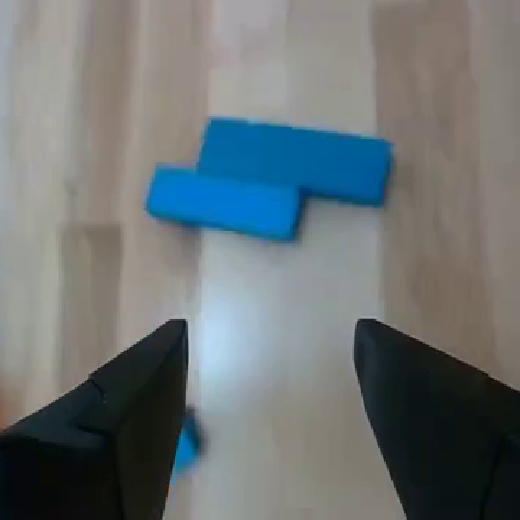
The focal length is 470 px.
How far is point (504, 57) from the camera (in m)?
0.22
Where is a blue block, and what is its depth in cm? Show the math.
Location: (332, 163)
Endpoints: (204, 144), (387, 174)
Apparent size = sqrt((387 - 204)^2 + (174 - 144)^2) = 185 px
Real size ≈ 8.8 cm
Depth = focal length * real size / apparent size = 470 * 8.8 / 185 = 22.4 cm
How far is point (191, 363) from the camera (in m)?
0.23
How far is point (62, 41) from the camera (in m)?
0.28
